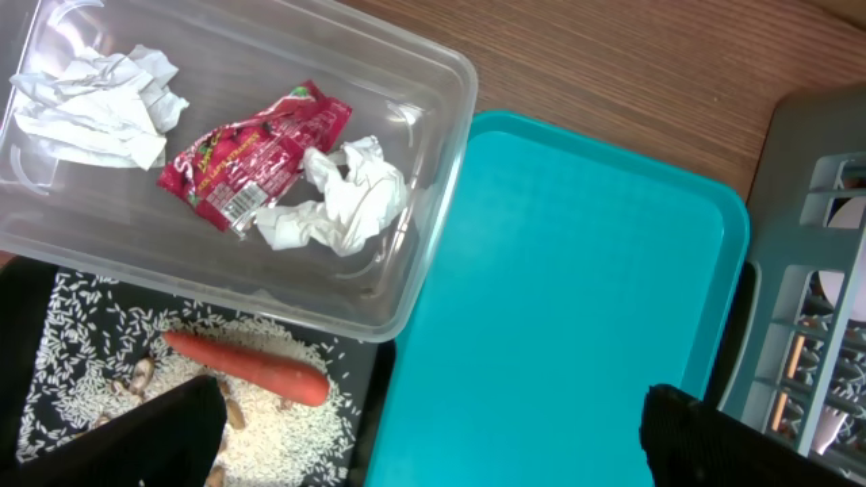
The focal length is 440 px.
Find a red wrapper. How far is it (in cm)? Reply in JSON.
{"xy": [236, 171], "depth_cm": 32.3}
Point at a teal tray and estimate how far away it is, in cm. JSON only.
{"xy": [570, 315], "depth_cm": 40.1}
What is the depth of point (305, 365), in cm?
34.4
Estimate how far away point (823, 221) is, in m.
0.36
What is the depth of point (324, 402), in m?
0.34
